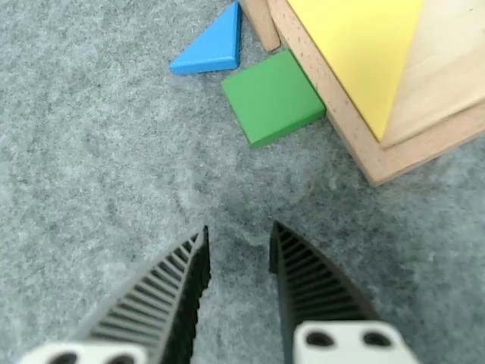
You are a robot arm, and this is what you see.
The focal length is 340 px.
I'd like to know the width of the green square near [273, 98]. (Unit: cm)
About 3.4 centimetres.
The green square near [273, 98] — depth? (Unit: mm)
I'd estimate 151 millimetres.
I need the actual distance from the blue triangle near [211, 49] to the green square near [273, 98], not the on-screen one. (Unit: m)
Around 0.039 metres.
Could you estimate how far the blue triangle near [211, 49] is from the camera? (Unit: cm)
Its depth is about 16.2 centimetres.
